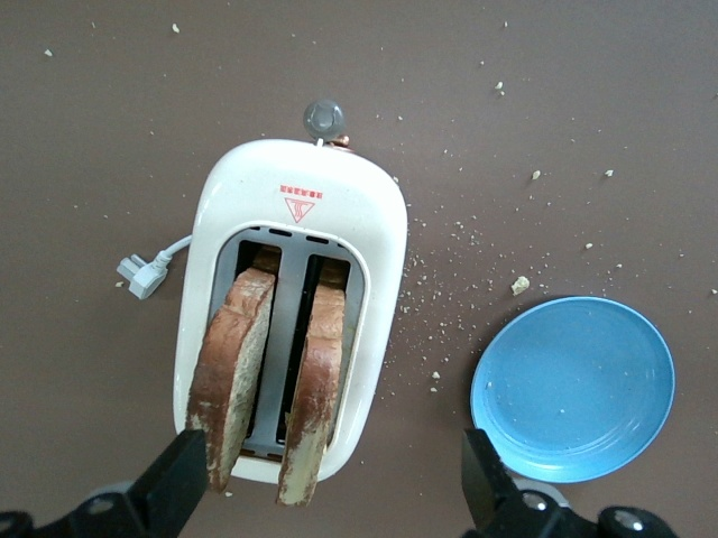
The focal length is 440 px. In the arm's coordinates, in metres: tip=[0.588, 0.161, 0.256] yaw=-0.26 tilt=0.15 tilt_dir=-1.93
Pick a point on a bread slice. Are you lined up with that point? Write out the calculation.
Bread slice: at (318, 380)
Spot straight below the gripper: (341, 391)
Error right in the image: about -0.011 m
Error up in the image: about 0.006 m
Image right, in the arm's axes = (cos(yaw), sin(yaw)) = (cos(-0.26), sin(-0.26)) = (0.966, -0.257)
Image up, in the arm's axes = (-sin(yaw), cos(yaw)) = (0.257, 0.966)
Move = error right * image right + error up * image up = -0.011 * (0.966, -0.257) + 0.006 * (0.257, 0.966) = (-0.009, 0.009) m
New position = tip + move = (0.588, 0.161) + (-0.009, 0.009) = (0.579, 0.170) m
Distance to move = sqrt((-0.009)^2 + 0.009^2) = 0.013 m
Lined up (within 0.02 m)? 0.013 < 0.02, so yes
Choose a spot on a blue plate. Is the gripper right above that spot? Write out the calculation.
Blue plate: at (572, 389)
Spot straight below the gripper: (341, 391)
Error right in the image: about 0.217 m
Error up in the image: about -0.121 m
Image right, in the arm's axes = (cos(yaw), sin(yaw)) = (cos(-0.26), sin(-0.26)) = (0.966, -0.257)
Image up, in the arm's axes = (-sin(yaw), cos(yaw)) = (0.257, 0.966)
Move = error right * image right + error up * image up = 0.217 * (0.966, -0.257) + (-0.121) * (0.257, 0.966) = (0.179, -0.173) m
New position = tip + move = (0.588, 0.161) + (0.179, -0.173) = (0.767, -0.012) m
Distance to move = sqrt(0.179^2 + (-0.173)^2) = 0.249 m
Lined up (within 0.02 m)? 0.249 >= 0.02, so no
